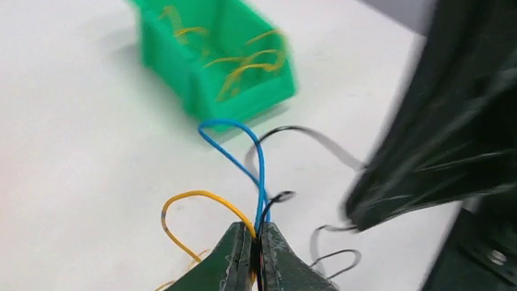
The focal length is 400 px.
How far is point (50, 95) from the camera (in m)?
0.437
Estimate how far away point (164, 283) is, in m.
0.347
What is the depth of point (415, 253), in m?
0.417
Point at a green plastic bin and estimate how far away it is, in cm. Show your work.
Location: (202, 25)
Endpoints: (146, 66), (279, 33)
Apparent size = √((279 - 146)² + (66 - 33)²) = 137 px
Actual size ≈ 16.1 cm
Distance from the camera = focal length × actual size / apparent size = 400 × 16.1 / 137 = 47.0 cm
